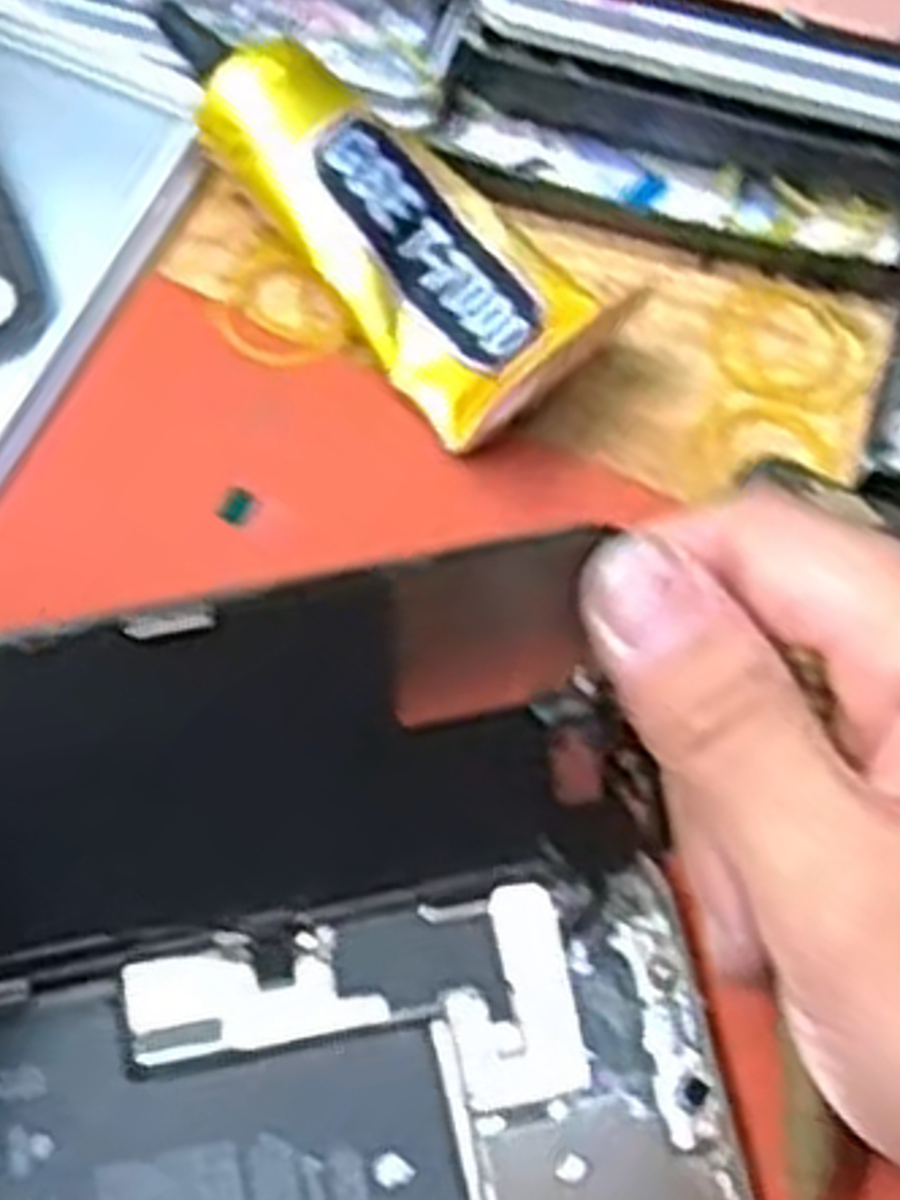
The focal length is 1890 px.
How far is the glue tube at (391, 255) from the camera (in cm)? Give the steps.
Edges: (153, 15), (596, 350)
Actual size ≈ 11.2 cm
Size in pixels = sqrt((596 - 153)^2 + (350 - 15)^2) = 555 px
Depth = focal length * actual size / size in pixels = 1890 * 11.2 / 555 = 38.1 cm
